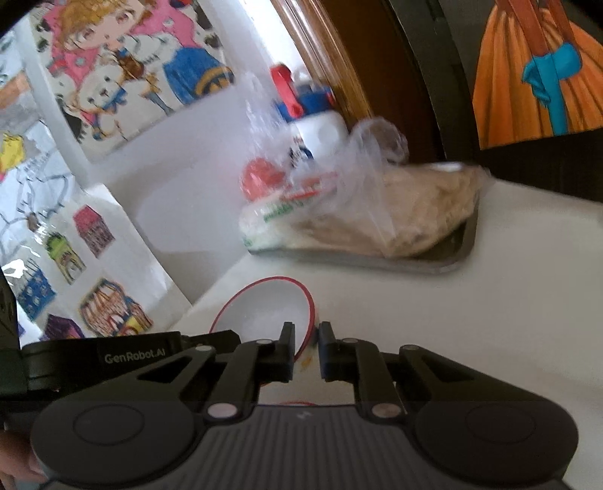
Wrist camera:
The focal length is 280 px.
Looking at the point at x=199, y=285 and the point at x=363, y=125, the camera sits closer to the point at x=363, y=125.
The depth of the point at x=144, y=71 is 26.7 cm.
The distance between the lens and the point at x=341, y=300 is 26.2 cm.
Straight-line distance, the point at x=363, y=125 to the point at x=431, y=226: 15.4 cm.
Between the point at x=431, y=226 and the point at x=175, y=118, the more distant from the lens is the point at x=175, y=118.
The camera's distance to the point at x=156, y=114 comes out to 29.8 cm.
